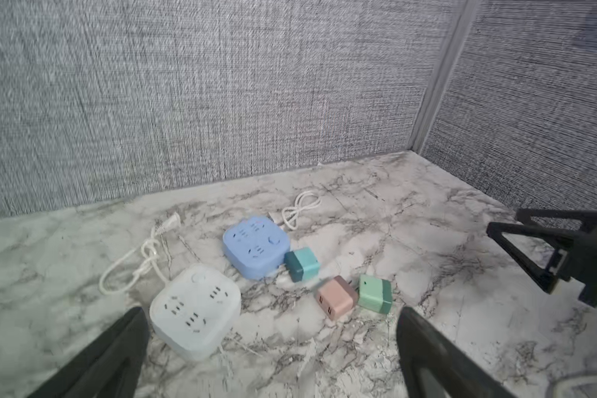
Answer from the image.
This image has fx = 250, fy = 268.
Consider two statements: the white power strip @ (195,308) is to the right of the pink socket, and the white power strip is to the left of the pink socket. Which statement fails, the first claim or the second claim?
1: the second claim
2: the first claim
2
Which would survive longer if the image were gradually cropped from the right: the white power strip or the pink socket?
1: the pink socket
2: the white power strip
2
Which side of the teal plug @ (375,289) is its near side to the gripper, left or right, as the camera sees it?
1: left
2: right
1
